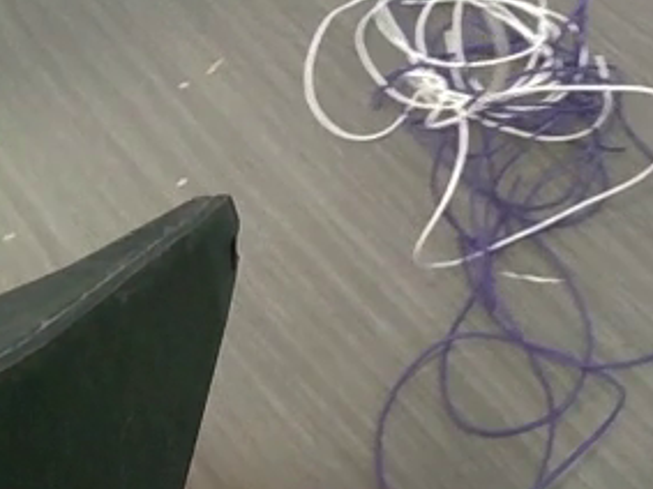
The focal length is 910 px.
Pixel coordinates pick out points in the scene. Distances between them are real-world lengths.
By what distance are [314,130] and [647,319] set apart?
0.173 metres

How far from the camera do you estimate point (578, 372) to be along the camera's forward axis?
0.356 m

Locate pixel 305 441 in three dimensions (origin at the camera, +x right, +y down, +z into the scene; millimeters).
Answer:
(-6, 73, 356)

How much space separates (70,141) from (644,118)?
0.876 feet

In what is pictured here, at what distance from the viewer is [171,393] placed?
13.3cm

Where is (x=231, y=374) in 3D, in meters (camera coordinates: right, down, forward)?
(-0.035, 0.049, 0.371)

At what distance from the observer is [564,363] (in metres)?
0.359

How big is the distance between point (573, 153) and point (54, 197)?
0.759 feet

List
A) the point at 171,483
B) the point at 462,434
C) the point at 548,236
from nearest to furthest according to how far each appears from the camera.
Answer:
the point at 171,483, the point at 462,434, the point at 548,236

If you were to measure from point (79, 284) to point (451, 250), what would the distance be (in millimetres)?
287

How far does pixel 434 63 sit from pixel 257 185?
0.347ft

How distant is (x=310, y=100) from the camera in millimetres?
433

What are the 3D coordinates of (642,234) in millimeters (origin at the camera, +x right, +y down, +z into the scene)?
(138, -4, 383)

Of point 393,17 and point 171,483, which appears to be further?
point 393,17

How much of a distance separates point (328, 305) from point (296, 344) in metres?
0.020

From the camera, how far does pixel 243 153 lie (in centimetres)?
42.2

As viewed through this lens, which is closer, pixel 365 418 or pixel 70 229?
pixel 365 418

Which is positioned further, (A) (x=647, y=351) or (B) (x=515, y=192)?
(B) (x=515, y=192)

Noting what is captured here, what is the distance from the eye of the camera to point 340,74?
440 mm

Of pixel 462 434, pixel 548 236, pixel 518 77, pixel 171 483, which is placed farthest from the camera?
pixel 518 77

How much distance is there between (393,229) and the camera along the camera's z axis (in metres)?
0.396

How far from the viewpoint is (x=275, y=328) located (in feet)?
1.245

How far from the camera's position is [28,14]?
476 millimetres
